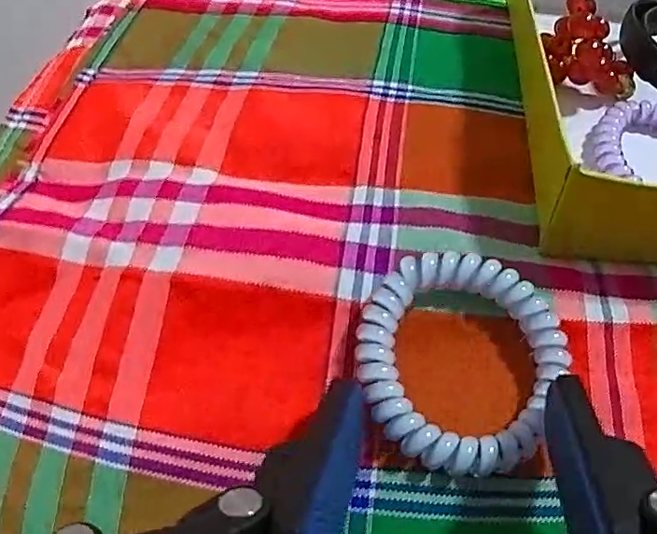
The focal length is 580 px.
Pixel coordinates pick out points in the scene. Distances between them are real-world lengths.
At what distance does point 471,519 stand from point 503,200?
0.092m

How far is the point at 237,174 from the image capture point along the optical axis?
0.565ft

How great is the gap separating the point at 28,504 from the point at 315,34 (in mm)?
192

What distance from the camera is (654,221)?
0.423ft

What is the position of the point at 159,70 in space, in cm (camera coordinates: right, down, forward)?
(-6.9, -7.4, 20.8)

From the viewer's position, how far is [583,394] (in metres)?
0.100

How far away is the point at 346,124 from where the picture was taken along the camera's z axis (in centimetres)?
18.4

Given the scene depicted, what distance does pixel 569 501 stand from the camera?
0.087 metres

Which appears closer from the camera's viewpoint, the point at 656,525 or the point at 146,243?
the point at 656,525

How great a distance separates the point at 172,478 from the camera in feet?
0.397

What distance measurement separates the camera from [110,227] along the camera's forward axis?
0.162 meters

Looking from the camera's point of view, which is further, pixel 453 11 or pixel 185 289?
pixel 453 11

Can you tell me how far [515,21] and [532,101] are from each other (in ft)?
0.170

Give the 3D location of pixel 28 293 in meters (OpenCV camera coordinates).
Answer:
(-0.088, 0.008, 0.150)

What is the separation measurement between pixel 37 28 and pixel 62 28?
0.043 meters

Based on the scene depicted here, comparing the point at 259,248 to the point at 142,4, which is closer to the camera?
the point at 259,248

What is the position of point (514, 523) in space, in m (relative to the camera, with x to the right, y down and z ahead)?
(0.038, 0.056, 0.110)

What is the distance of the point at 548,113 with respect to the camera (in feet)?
0.470

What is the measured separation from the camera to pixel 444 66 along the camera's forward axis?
7.98 inches

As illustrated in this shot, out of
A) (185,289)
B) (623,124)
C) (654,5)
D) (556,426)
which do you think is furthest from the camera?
(654,5)

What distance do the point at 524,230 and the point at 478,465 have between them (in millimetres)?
70

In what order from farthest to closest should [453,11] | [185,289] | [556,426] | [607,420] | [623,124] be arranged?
1. [453,11]
2. [623,124]
3. [185,289]
4. [607,420]
5. [556,426]

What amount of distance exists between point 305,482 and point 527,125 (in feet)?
0.437
